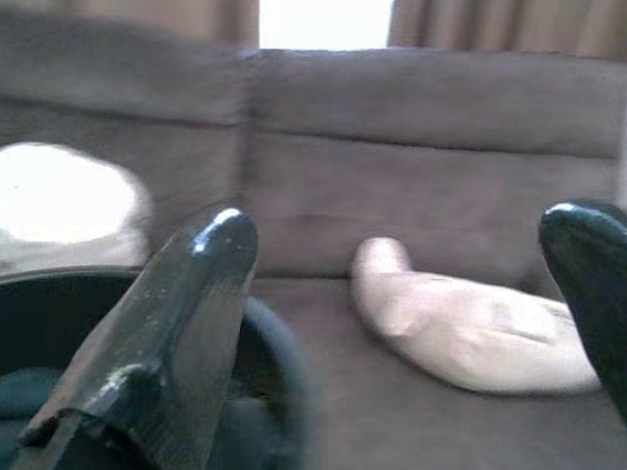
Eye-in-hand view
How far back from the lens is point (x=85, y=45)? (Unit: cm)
94cm
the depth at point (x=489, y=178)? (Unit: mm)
943mm
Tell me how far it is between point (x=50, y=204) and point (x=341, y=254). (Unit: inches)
21in
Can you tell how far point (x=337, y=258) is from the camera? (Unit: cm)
93cm
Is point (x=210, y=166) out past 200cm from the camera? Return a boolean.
false
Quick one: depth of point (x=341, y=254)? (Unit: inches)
37in
